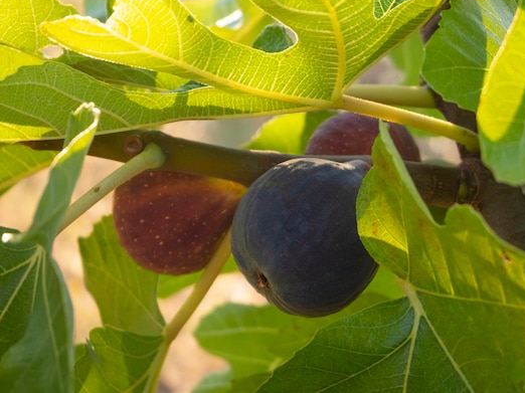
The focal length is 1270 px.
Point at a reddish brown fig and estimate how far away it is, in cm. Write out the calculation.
Pixel: (173, 218)
Opposite edges: (116, 229), (235, 207)
Size in pixels = √((235 − 116)² + (229 − 207)²) = 121 px
True size ≈ 4.3 cm
Depth = focal length × true size ÷ size in pixels = 1270 × 4.3 ÷ 121 = 45.1 cm
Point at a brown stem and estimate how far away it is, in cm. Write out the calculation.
Pixel: (246, 160)
Opposite edges: (26, 142), (458, 184)
Size in pixels = √((458 − 26)² + (184 − 142)²) = 434 px
True size ≈ 14.3 cm
Depth = focal length × true size ÷ size in pixels = 1270 × 14.3 ÷ 434 = 41.8 cm
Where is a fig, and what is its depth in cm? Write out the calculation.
Pixel: (304, 236)
Opposite edges: (300, 160), (308, 315)
Size in pixels = √((308 − 300)² + (315 − 160)²) = 155 px
True size ≈ 4.9 cm
Depth = focal length × true size ÷ size in pixels = 1270 × 4.9 ÷ 155 = 40.1 cm
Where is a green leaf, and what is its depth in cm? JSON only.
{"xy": [307, 14], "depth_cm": 36.9}
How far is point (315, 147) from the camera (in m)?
0.48
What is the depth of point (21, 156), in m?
0.45
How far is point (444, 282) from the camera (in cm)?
36.8
